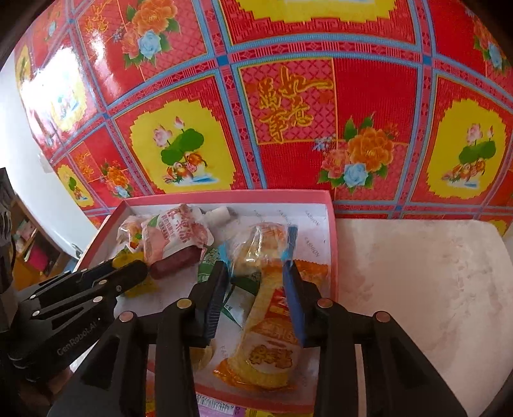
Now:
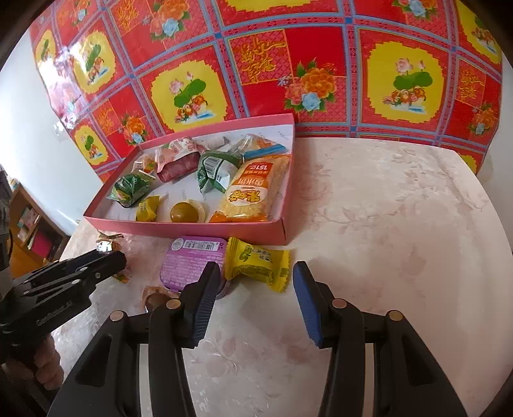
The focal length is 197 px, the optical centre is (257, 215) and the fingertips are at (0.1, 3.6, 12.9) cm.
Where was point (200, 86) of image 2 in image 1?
[196, 140]
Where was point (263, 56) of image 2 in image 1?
[295, 101]
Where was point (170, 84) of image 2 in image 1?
[154, 133]
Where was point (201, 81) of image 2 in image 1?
[197, 133]
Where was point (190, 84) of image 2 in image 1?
[181, 135]
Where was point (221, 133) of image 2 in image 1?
[226, 204]
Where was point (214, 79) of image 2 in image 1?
[215, 131]
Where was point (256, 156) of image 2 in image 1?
[280, 268]
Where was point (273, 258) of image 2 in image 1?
out of view
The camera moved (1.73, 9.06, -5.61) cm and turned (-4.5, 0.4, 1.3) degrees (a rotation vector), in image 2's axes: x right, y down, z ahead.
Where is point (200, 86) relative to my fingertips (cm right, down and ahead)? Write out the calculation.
Same point in image 1: (196, 140)
Lens distortion: too large to triangulate
Depth: about 21.0 cm
Right of the camera: about -7.4 cm
Down from the camera: about -16.7 cm
Offset = (right, down, depth) - fingertips = (-7.4, -16.7, 21.0) - (0.1, 3.6, 12.9) = (-7.5, -20.3, 8.1) cm
Between the fingers? no
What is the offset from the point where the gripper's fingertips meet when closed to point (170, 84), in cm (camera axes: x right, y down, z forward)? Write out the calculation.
Same point in image 1: (154, 133)
Lens distortion: too large to triangulate
Depth: about 20.9 cm
Right of the camera: about -11.9 cm
Down from the camera: about -17.9 cm
Offset = (right, down, depth) - fingertips = (-11.9, -17.9, 20.9) - (0.1, 3.6, 12.9) = (-12.0, -21.5, 8.0) cm
Between the fingers? no
